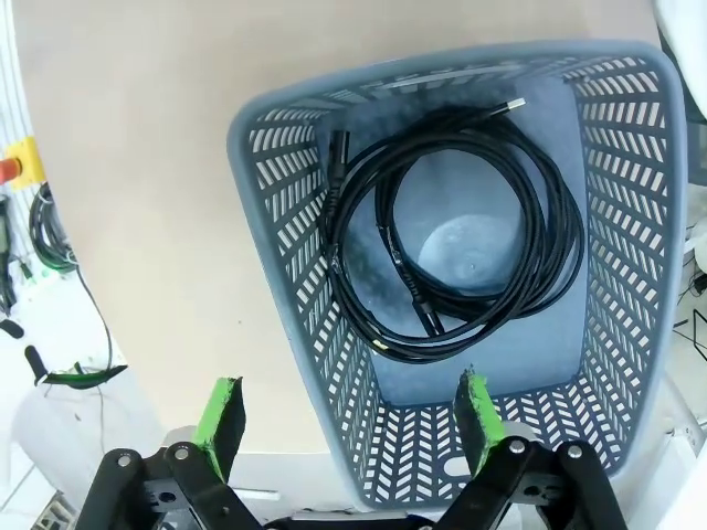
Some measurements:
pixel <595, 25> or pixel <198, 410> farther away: Pixel <198, 410>
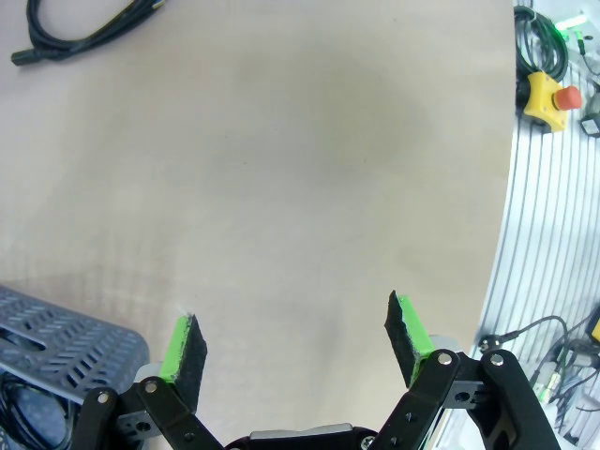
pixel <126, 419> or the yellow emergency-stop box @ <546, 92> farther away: The yellow emergency-stop box @ <546, 92>
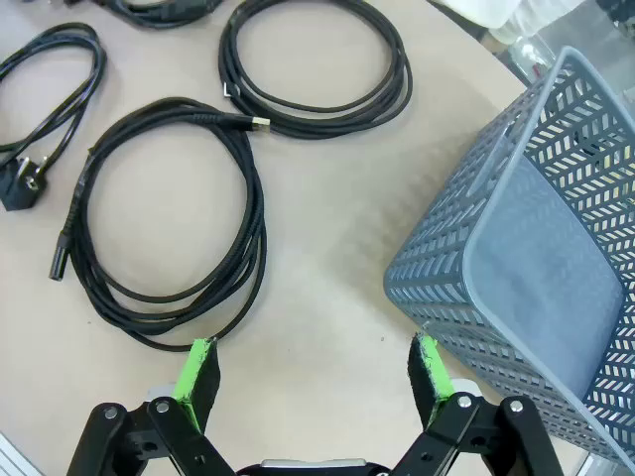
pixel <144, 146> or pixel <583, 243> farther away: Pixel <583, 243>
